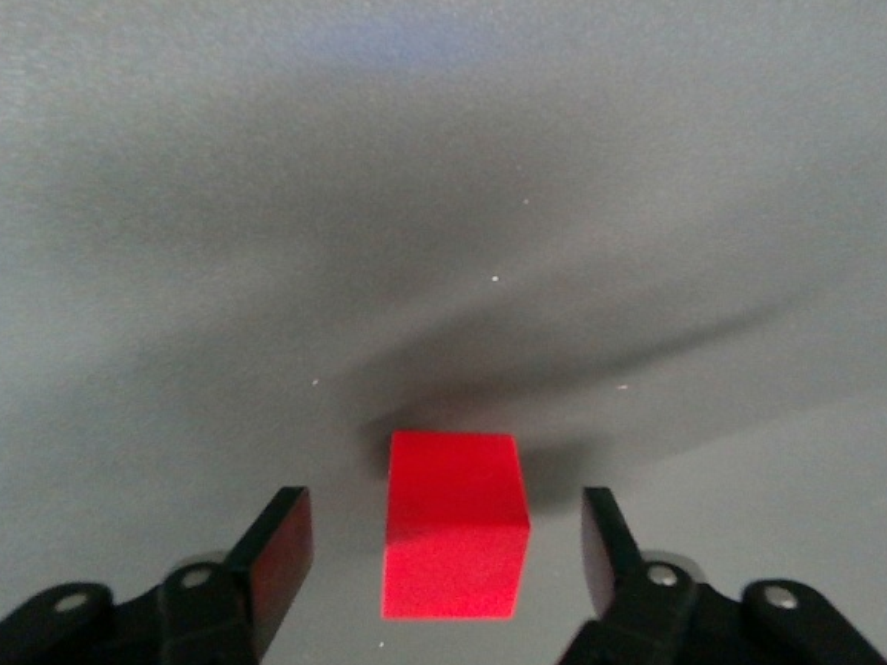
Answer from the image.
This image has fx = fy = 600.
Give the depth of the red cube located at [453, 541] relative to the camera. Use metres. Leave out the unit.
0.137
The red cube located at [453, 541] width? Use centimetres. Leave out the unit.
3.3
